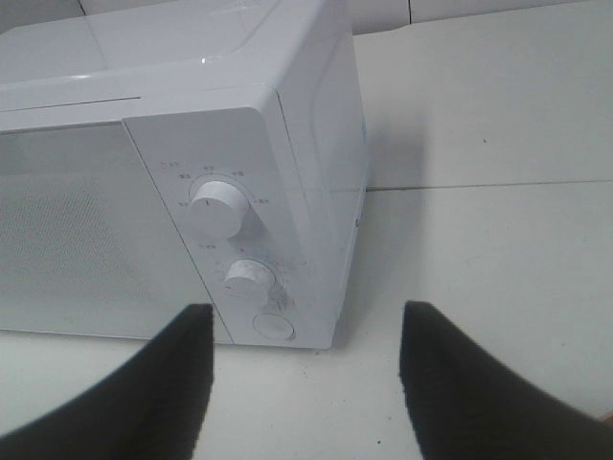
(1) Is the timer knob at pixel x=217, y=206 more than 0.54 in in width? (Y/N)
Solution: Y
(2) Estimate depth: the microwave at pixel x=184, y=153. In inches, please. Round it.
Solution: around 12 in
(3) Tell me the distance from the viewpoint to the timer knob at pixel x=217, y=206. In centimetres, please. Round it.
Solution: around 30 cm
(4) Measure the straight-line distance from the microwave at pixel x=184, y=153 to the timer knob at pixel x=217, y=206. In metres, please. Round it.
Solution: around 0.04 m
